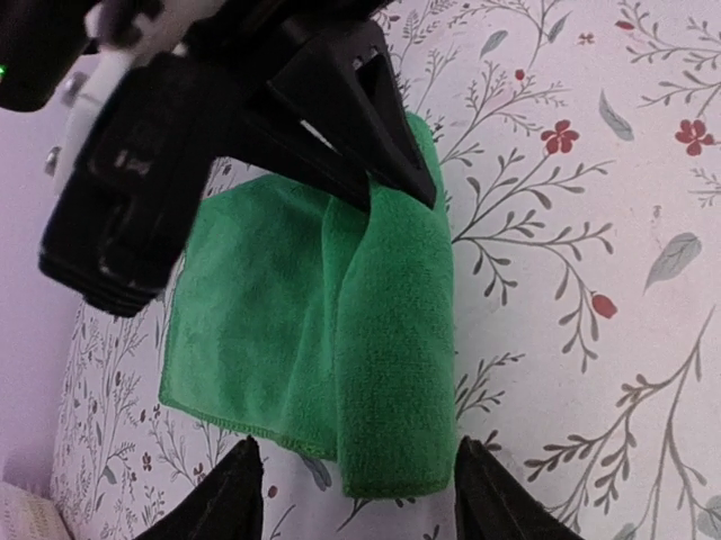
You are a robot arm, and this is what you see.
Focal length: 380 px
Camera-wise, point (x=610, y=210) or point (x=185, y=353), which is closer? It looks like point (x=610, y=210) is nearer.
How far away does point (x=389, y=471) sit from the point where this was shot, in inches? Estimated at 3.9 inches.
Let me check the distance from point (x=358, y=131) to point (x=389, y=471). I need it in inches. It's about 4.1 inches.
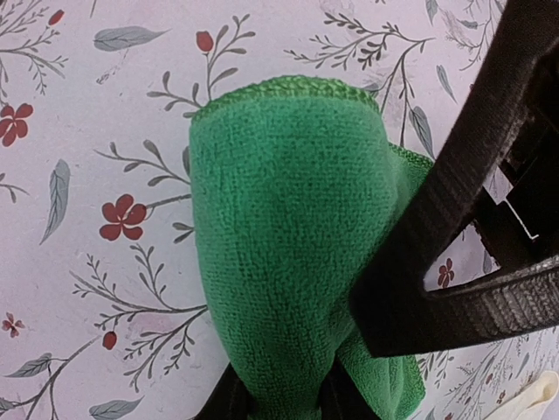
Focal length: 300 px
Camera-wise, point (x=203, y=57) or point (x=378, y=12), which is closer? It looks like point (x=203, y=57) is nearer.
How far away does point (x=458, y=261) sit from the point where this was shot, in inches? Estimated at 6.2 inches.
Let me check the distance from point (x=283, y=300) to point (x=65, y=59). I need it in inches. It's about 4.8 inches.
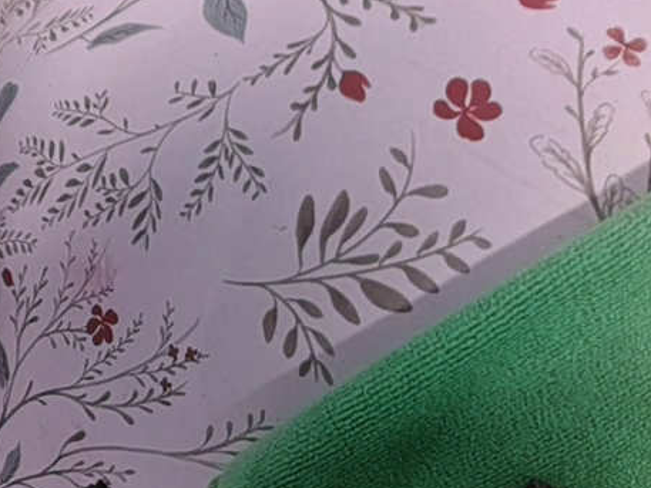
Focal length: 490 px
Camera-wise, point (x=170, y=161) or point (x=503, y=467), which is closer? It looks like point (x=503, y=467) is nearer.
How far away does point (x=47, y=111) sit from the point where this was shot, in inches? Estimated at 6.9 inches.
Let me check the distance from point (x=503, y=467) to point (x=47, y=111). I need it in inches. It's about 8.1 inches.
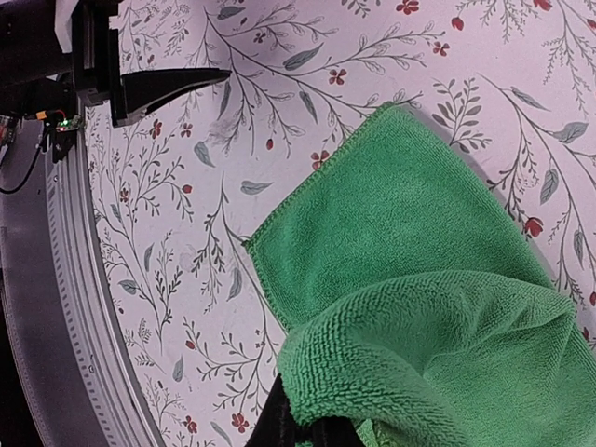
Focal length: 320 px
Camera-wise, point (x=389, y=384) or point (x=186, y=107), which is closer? It looks like point (x=389, y=384) is nearer.
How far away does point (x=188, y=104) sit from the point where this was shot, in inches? Estimated at 10.4 inches.
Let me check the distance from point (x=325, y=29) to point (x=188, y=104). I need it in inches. It's about 5.4 inches.
